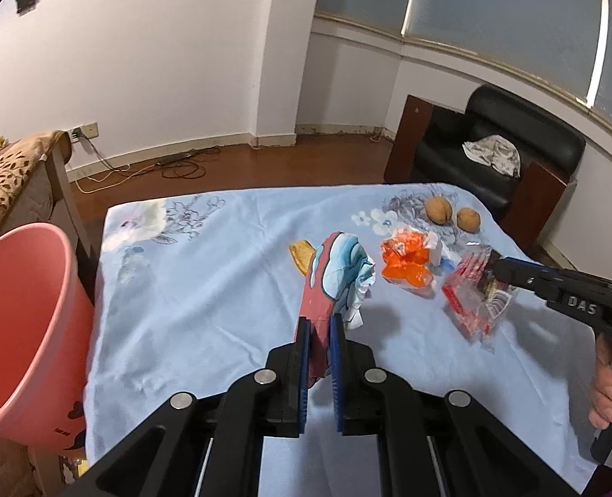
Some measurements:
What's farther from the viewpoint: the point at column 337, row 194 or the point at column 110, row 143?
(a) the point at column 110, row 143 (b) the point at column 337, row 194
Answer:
(a)
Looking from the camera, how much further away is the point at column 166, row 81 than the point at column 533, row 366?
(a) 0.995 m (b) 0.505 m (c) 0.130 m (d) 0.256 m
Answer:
(a)
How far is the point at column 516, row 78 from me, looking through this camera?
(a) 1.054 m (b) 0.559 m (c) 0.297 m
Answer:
(a)
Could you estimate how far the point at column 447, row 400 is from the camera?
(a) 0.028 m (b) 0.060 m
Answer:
(b)
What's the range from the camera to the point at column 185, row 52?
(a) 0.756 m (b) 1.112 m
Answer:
(b)
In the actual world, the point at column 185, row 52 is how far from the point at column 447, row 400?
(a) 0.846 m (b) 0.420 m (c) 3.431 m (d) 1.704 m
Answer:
(d)
